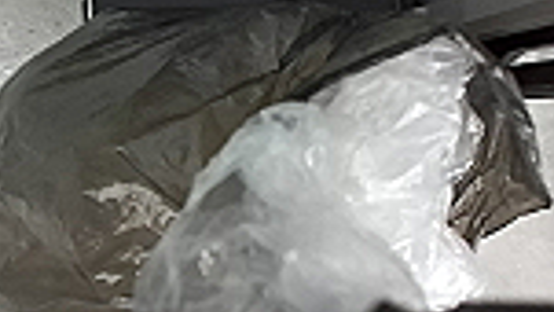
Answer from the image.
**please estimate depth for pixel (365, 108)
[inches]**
around 5 inches

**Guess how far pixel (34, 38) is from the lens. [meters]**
around 0.57 meters

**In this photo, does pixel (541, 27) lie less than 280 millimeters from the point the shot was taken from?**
yes

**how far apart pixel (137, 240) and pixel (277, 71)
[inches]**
around 4 inches

